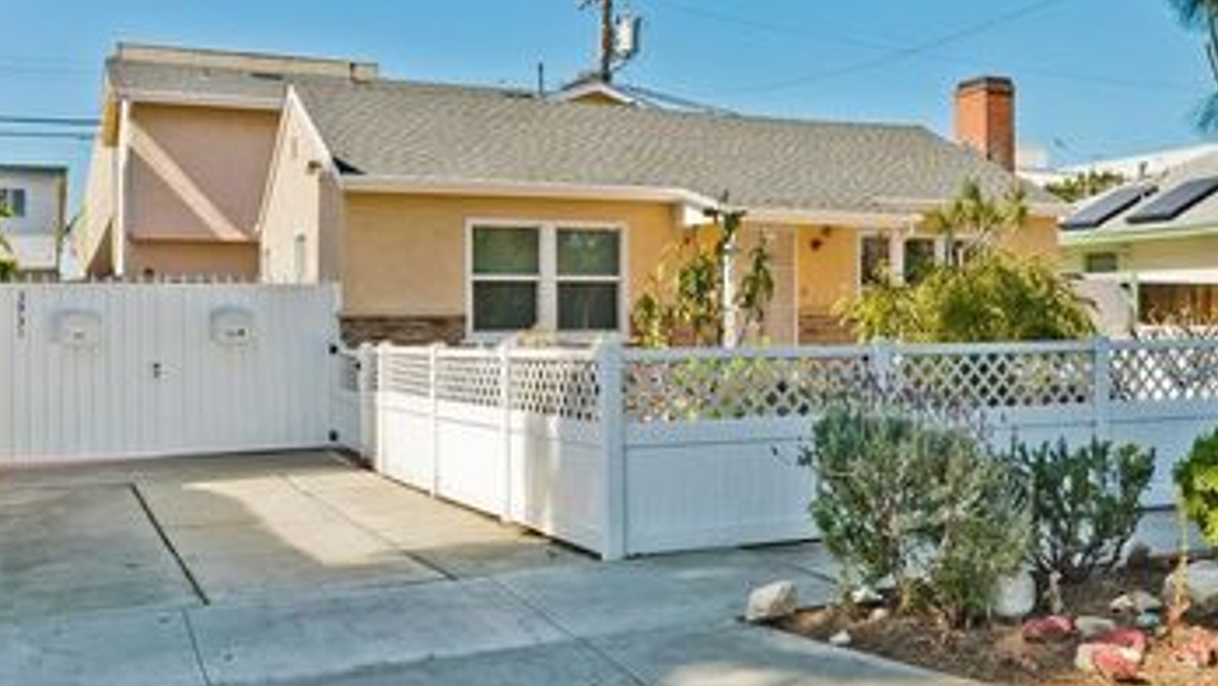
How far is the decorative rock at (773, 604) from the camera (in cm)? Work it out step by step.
Edges: (744, 604), (799, 604)
True span ≈ 26.7 cm
Apparent span = 799 − 744 = 55 px
Focal length ≈ 1240 px
Depth = focal length × true span ÷ apparent span = 1240 × 26.7 ÷ 55 = 602.0 cm
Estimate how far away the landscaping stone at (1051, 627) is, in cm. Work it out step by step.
Edges: (1021, 629), (1075, 626)
True span ≈ 23.6 cm
Apparent span = √((1075 − 1021)² + (629 − 626)²) = 54 px
Depth = focal length × true span ÷ apparent span = 1240 × 23.6 ÷ 54 = 541.9 cm
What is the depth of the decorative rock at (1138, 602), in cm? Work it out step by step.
Edges: (1109, 606), (1161, 601)
True span ≈ 24.4 cm
Apparent span = √((1161 − 1109)² + (606 − 601)²) = 52 px
Depth = focal length × true span ÷ apparent span = 1240 × 24.4 ÷ 52 = 581.8 cm
